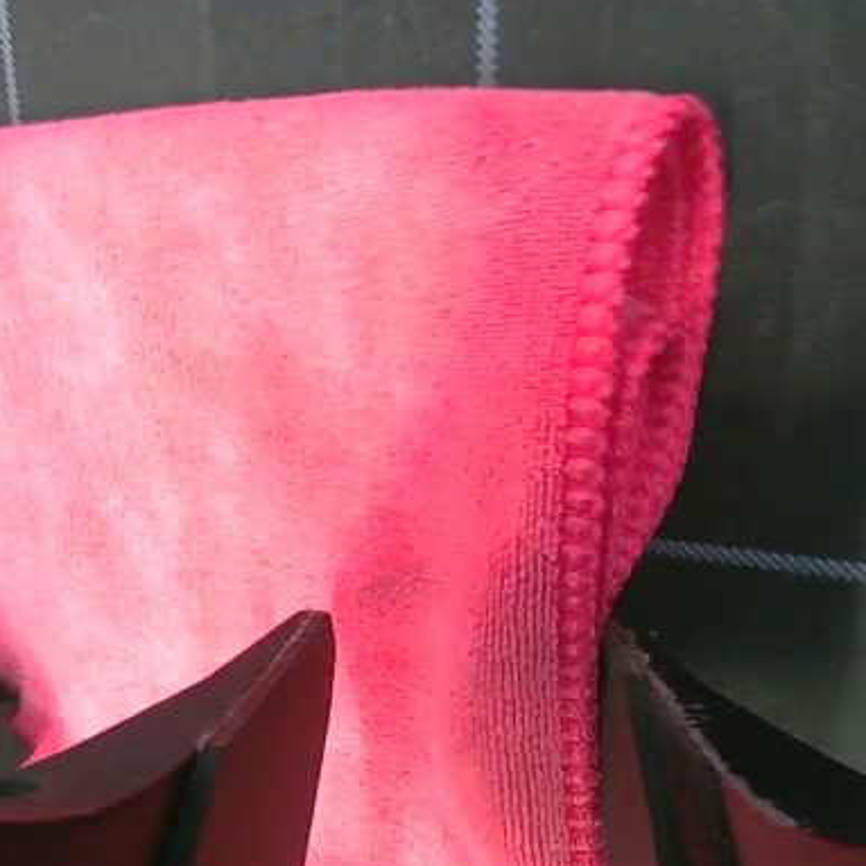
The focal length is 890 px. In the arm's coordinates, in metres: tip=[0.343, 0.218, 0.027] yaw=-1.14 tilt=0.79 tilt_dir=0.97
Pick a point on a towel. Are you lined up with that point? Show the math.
Towel: at (118, 390)
Going straight down, the gripper lands at: (454, 641)
Gap right in the image: about -0.062 m
Gap up in the image: about 0.040 m
Image right, in the arm's axes = (cos(yaw), sin(yaw)) = (cos(-1.14), sin(-1.14)) = (0.418, -0.909)
Image up, in the arm's axes = (-sin(yaw), cos(yaw)) = (0.909, 0.418)
Move = gap right * image right + gap up * image up = -0.062 * (0.418, -0.909) + 0.040 * (0.909, 0.418) = (0.010, 0.073) m
Goal = tip + move = (0.343, 0.218) + (0.010, 0.073) = (0.353, 0.291) m
Length of the move = sqrt(0.010^2 + 0.073^2) = 0.074 m
Lined up (within 0.02 m)? 0.074 >= 0.02, so no
